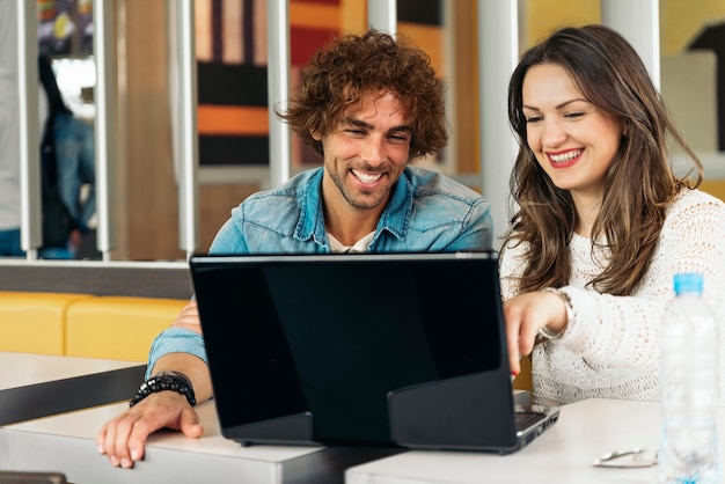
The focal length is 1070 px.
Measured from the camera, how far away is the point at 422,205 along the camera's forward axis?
2.27m

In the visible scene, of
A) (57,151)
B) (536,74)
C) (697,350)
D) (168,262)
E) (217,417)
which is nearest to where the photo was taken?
(697,350)

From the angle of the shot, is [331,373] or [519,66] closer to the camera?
[331,373]

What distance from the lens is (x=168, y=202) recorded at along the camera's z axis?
603cm

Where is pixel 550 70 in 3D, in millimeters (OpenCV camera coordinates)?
(361, -330, 2061)

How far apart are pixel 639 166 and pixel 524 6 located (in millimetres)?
973

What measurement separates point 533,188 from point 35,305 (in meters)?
1.73

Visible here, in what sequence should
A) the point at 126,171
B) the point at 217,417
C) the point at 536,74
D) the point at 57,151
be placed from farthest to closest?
1. the point at 126,171
2. the point at 57,151
3. the point at 536,74
4. the point at 217,417

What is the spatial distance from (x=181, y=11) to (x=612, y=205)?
5.85ft

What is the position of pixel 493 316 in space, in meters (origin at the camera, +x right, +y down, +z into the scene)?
(0.15, 0.08, 1.20)

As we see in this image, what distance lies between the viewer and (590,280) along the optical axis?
2078mm

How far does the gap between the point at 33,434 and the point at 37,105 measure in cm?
242

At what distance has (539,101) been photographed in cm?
207

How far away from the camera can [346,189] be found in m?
2.24

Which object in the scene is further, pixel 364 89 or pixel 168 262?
pixel 168 262

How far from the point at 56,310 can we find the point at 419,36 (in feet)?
13.3

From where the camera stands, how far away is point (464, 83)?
21.7 feet

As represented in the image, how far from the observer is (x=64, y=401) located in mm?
2148

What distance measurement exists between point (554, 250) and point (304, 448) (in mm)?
912

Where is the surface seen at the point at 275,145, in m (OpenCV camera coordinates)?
(-0.26, -0.29, 3.20)

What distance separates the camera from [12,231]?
395 centimetres

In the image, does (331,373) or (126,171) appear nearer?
(331,373)

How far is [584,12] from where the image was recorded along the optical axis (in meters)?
4.38
